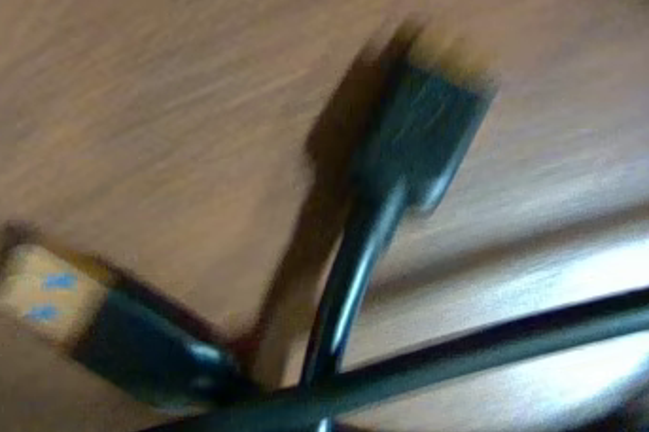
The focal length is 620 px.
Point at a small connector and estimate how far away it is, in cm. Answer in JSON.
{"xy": [89, 307], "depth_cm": 9.6}
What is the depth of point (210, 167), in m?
0.097
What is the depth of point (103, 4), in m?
0.096
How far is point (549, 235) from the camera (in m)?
0.098
